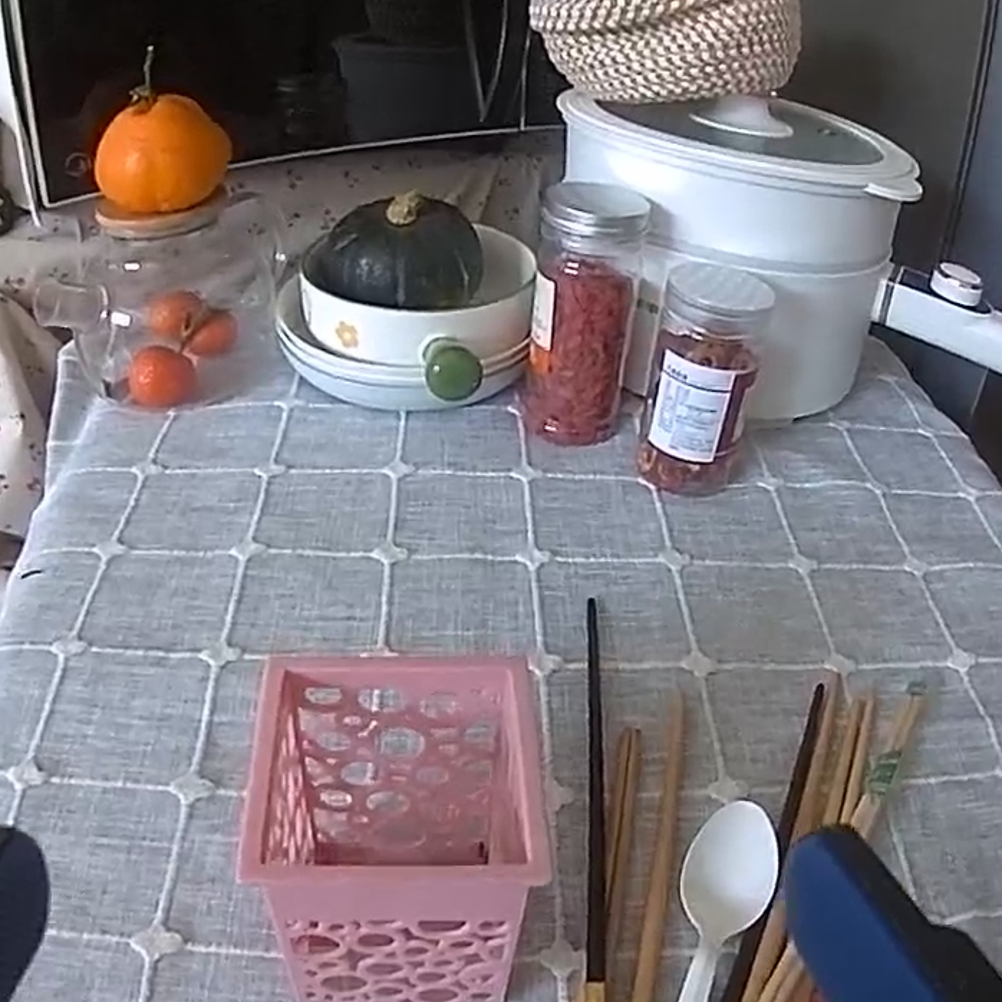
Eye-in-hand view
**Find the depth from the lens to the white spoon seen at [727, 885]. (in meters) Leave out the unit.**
0.293

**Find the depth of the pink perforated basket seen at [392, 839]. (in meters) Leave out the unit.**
0.304

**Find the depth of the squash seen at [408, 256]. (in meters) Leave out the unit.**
0.492

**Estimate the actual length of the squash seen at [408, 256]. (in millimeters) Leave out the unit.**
104

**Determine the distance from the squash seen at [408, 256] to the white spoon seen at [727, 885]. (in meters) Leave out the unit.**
0.379

